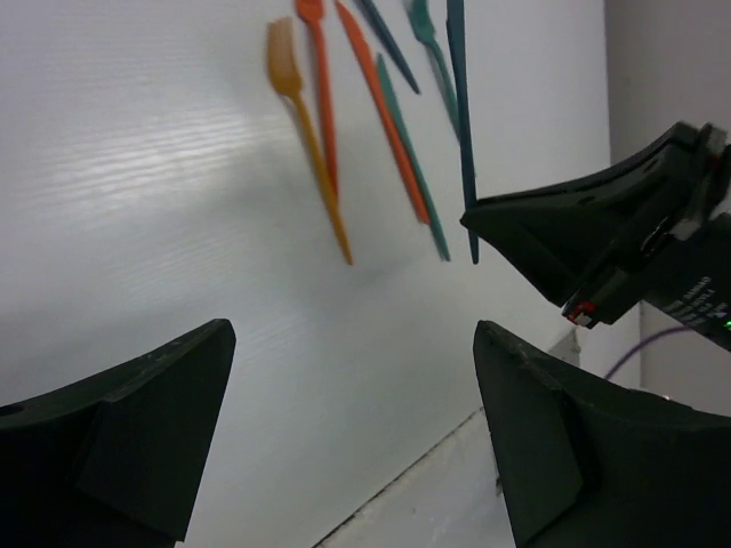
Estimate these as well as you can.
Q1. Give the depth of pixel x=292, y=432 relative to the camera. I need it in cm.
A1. 34.5 centimeters.

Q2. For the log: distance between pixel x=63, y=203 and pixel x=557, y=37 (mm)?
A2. 514 millimeters.

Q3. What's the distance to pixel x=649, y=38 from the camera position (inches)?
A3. 23.1 inches.

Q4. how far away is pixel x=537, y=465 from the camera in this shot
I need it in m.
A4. 0.095 meters.

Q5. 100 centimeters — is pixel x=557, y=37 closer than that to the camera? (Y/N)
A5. Y.

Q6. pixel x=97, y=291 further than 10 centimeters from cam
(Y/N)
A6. Y.

